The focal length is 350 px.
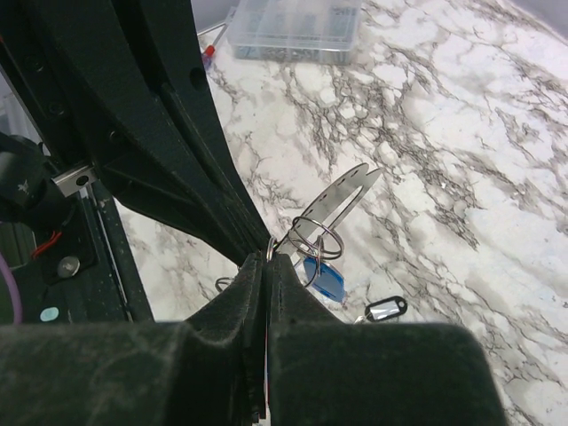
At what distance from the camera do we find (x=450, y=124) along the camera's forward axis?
485 mm

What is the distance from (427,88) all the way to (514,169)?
171mm

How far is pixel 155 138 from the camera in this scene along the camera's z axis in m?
0.128

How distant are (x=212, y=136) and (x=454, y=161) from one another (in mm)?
408

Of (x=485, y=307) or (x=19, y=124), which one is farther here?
(x=19, y=124)

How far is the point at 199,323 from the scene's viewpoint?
0.074m

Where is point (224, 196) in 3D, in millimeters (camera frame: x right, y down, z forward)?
(-26, -8, 147)

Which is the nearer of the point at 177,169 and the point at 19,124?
the point at 177,169

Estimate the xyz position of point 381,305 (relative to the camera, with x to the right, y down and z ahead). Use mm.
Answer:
(107, 102, 392)

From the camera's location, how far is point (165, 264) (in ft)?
1.461

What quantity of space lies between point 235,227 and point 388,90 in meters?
0.454

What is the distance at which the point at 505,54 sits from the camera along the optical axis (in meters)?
0.527

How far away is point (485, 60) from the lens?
52.7 centimetres

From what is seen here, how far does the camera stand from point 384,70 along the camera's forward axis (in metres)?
0.539

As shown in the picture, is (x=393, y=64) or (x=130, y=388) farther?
(x=393, y=64)

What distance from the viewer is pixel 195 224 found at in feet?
0.533

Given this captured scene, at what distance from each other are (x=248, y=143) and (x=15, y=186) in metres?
0.286
